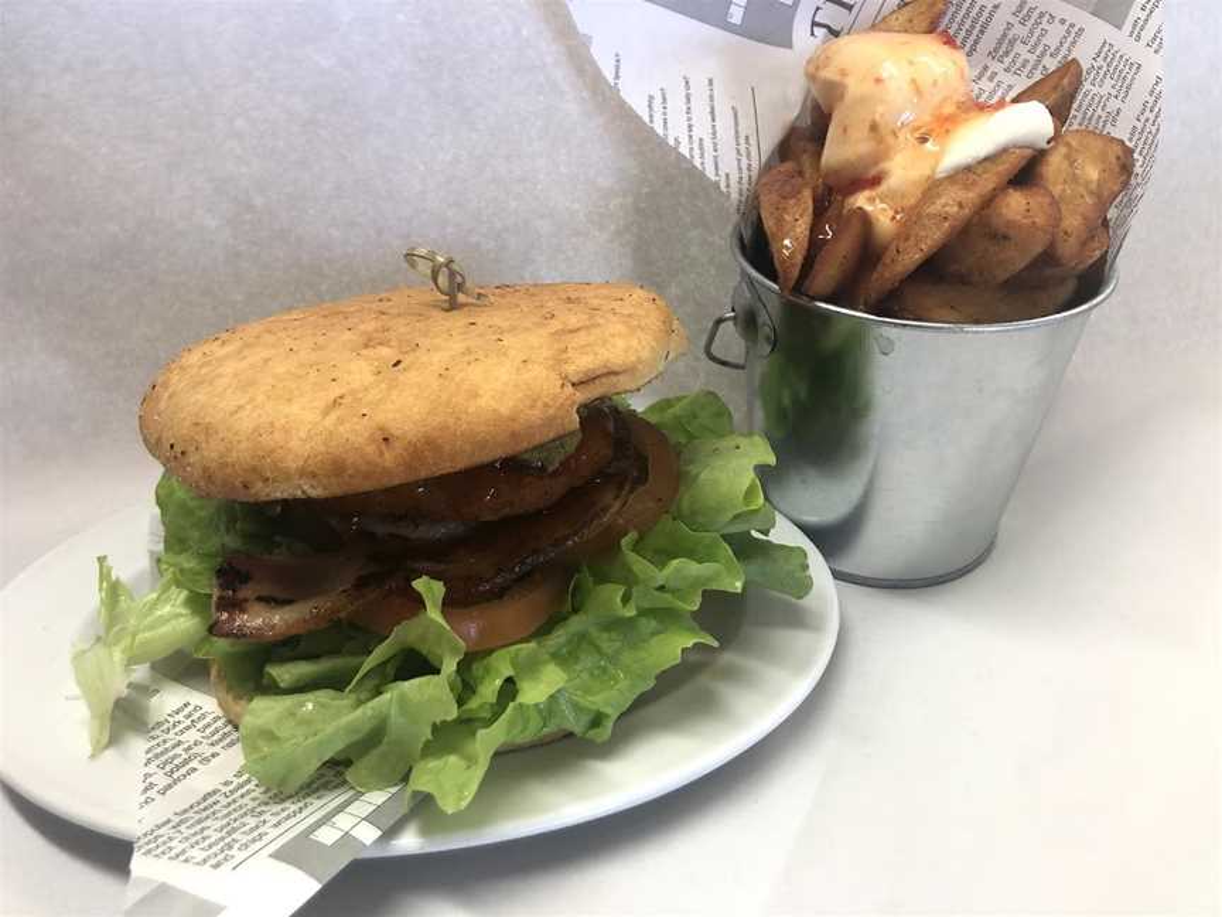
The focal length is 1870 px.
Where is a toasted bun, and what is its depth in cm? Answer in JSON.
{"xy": [395, 385], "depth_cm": 40.5}
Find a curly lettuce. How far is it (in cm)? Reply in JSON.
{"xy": [502, 687], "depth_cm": 42.5}
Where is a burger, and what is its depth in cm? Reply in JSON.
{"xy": [436, 528], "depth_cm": 42.7}
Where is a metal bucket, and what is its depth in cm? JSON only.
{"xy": [894, 423], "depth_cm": 50.2}
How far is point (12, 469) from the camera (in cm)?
61.6
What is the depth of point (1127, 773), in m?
0.447
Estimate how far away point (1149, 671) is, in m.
0.488
